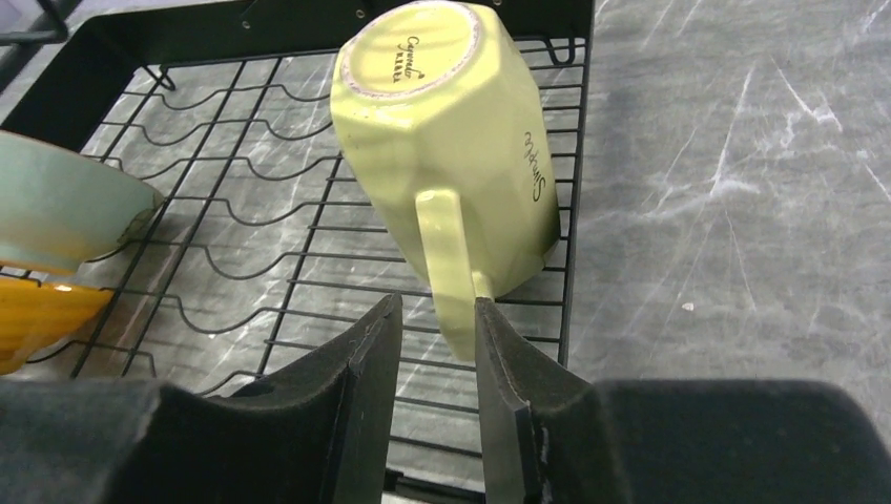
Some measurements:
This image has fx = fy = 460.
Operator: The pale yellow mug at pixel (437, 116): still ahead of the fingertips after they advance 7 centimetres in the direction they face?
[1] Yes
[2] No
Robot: 2
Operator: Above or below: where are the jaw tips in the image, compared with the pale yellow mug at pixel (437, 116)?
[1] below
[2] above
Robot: 1
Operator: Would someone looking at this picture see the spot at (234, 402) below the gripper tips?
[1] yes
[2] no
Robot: 1
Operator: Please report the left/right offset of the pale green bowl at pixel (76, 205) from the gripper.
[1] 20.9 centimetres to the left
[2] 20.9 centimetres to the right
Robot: 1
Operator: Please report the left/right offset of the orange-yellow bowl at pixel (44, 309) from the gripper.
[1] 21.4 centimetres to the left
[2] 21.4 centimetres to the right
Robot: 1
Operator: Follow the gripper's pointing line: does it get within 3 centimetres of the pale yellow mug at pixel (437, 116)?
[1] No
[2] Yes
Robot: 1
